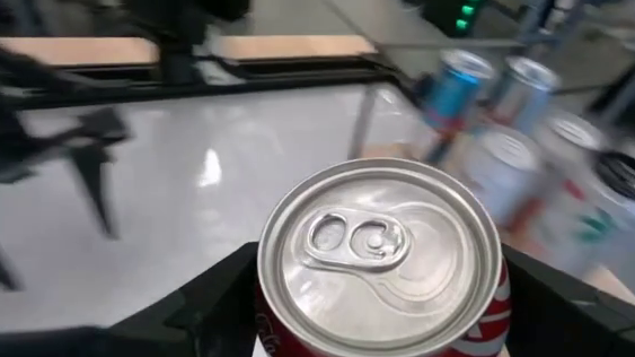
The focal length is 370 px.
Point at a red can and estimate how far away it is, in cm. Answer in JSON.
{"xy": [381, 270], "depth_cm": 8.2}
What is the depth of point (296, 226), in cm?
9.1
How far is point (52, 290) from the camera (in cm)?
30.9
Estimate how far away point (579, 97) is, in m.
2.750
